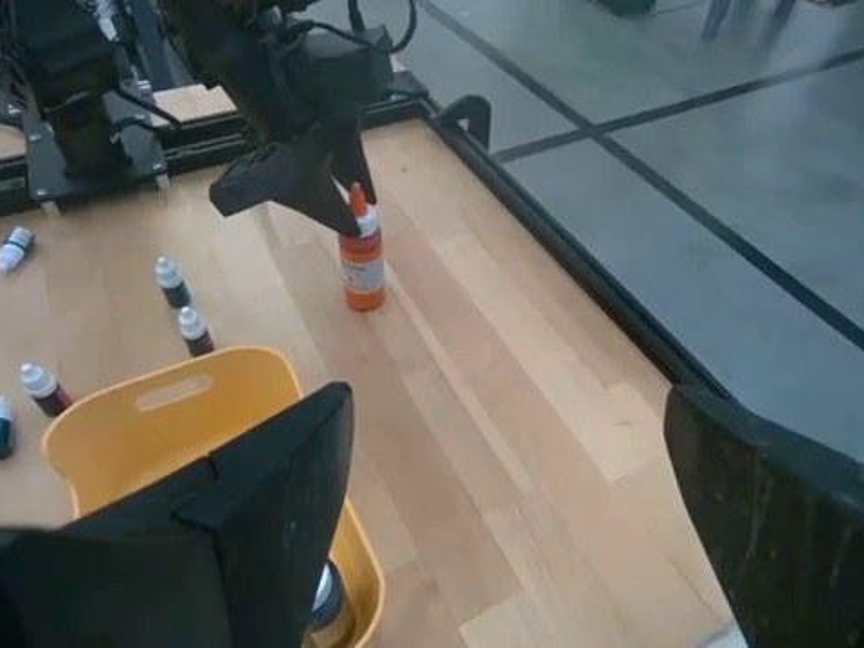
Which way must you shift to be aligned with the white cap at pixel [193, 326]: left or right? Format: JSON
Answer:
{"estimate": "left"}
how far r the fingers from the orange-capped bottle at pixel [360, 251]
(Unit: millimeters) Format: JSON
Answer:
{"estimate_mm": 371}
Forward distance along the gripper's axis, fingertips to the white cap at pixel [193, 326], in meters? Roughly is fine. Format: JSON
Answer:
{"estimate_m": 0.33}
